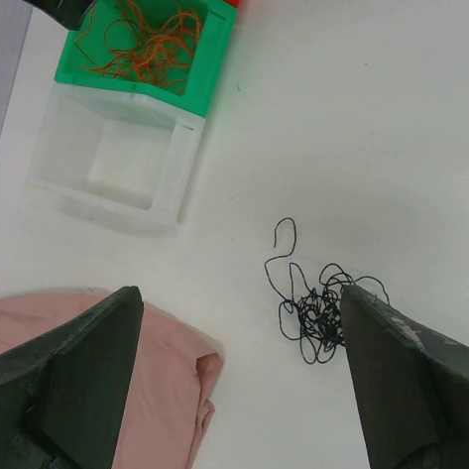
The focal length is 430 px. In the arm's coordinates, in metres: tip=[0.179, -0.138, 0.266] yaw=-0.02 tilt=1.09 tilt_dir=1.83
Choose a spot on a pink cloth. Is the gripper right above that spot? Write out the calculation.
Pink cloth: at (167, 415)
Going straight down, the gripper lands at: (379, 296)
Error right in the image ~ -0.209 m
Error up in the image ~ -0.118 m
Image right, in the arm's axes = (cos(yaw), sin(yaw)) = (cos(-0.02), sin(-0.02)) = (1.000, -0.020)
Image up, in the arm's axes = (-sin(yaw), cos(yaw)) = (0.020, 1.000)
Move = error right * image right + error up * image up = -0.209 * (1.000, -0.020) + (-0.118) * (0.020, 1.000) = (-0.211, -0.114) m
Target = tip + move = (0.179, -0.138) + (-0.211, -0.114) = (-0.032, -0.252) m
Length of the move = sqrt((-0.211)**2 + (-0.114)**2) = 0.240 m
Lined up (within 0.02 m)? 0.240 >= 0.02, so no
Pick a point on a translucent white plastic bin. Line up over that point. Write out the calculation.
Translucent white plastic bin: at (117, 139)
Going straight down, the gripper lands at: (379, 296)
Error right in the image ~ -0.305 m
Error up in the image ~ 0.198 m
Image right, in the arm's axes = (cos(yaw), sin(yaw)) = (cos(-0.02), sin(-0.02)) = (1.000, -0.020)
Image up, in the arm's axes = (-sin(yaw), cos(yaw)) = (0.020, 1.000)
Move = error right * image right + error up * image up = -0.305 * (1.000, -0.020) + 0.198 * (0.020, 1.000) = (-0.301, 0.204) m
Target = tip + move = (0.179, -0.138) + (-0.301, 0.204) = (-0.122, 0.066) m
Length of the move = sqrt((-0.301)**2 + 0.204**2) = 0.364 m
Lined up to begin with (within 0.02 m)? 0.364 >= 0.02, so no
